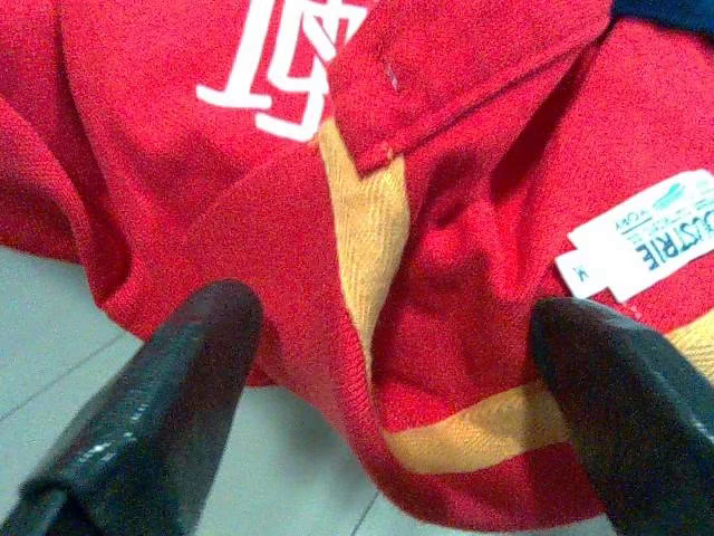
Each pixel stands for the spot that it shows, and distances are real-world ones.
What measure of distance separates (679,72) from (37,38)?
0.560ft

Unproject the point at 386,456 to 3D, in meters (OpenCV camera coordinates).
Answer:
(0.005, 0.039, 0.094)

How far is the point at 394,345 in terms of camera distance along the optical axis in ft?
0.38

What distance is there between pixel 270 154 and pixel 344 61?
32 mm

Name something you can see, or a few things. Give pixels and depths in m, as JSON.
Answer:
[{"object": "white label", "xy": [653, 229], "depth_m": 0.103}]

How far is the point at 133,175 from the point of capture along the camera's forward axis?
0.12m

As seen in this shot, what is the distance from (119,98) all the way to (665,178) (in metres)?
0.14

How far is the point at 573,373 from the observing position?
85 millimetres

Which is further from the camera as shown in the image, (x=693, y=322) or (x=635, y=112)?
(x=635, y=112)

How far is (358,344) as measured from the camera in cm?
9.0

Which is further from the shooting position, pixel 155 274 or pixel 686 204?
pixel 155 274

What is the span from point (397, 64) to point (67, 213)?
98 mm

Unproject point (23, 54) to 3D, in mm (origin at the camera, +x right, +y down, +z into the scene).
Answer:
(-88, -55, 118)

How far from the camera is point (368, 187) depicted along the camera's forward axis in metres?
0.09

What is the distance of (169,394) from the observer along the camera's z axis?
62mm

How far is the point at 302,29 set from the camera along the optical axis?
0.14 m

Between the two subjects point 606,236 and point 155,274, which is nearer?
point 606,236

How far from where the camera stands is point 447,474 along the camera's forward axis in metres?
0.11
